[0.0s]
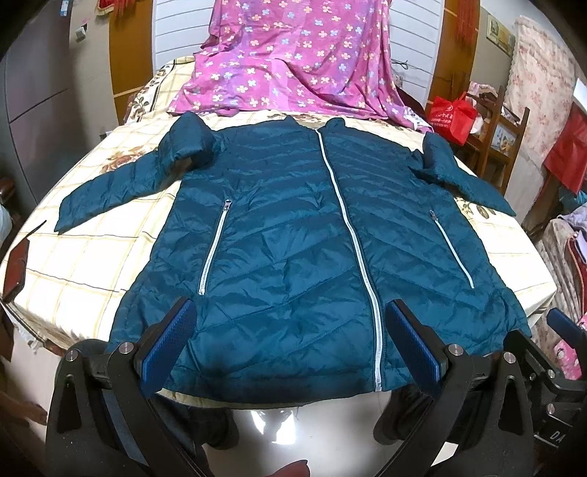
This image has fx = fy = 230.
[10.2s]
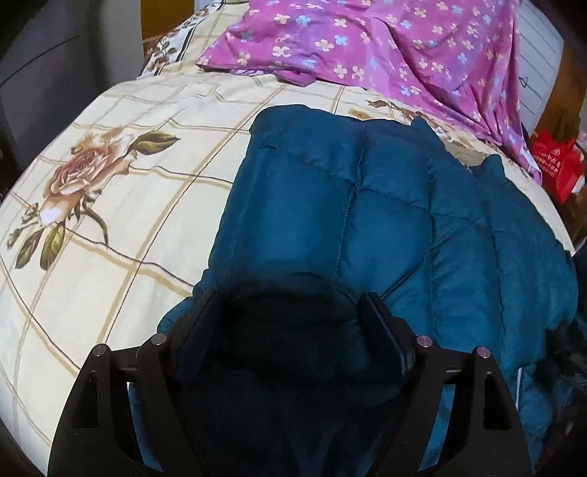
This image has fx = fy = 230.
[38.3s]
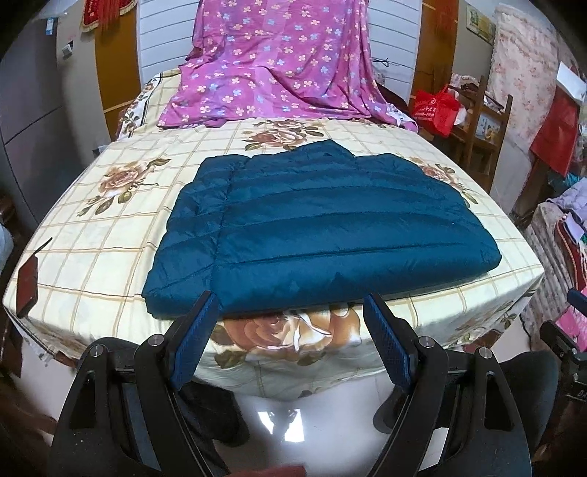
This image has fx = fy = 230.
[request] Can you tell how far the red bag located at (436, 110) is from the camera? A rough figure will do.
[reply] ~99 cm
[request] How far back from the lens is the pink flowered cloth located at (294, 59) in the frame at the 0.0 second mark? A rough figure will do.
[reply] ~87 cm
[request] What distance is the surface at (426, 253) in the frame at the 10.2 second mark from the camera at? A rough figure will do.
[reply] ~12 cm
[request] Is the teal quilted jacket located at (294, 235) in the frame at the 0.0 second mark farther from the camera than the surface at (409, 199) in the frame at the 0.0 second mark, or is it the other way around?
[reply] The surface at (409, 199) in the frame at the 0.0 second mark
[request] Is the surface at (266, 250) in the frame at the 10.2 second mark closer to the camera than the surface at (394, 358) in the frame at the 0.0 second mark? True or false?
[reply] True
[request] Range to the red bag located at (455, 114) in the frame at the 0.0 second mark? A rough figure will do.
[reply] ~95 cm
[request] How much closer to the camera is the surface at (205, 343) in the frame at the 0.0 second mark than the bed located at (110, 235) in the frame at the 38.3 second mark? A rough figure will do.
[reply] 16 cm
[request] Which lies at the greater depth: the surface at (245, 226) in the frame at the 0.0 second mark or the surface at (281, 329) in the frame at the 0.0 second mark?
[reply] The surface at (245, 226) in the frame at the 0.0 second mark
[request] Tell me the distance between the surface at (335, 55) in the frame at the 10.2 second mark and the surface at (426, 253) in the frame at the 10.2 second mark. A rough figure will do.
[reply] ~54 cm
